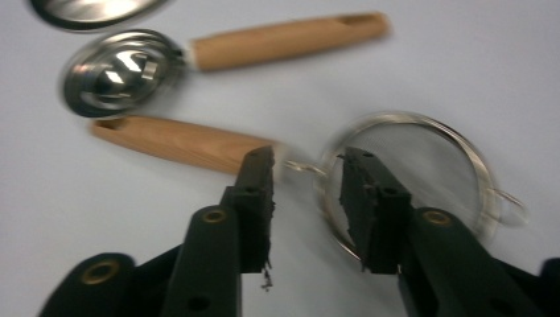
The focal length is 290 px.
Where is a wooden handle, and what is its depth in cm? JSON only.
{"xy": [288, 40], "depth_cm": 17.0}
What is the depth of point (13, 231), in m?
0.16
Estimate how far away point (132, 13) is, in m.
0.21
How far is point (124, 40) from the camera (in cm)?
18.6
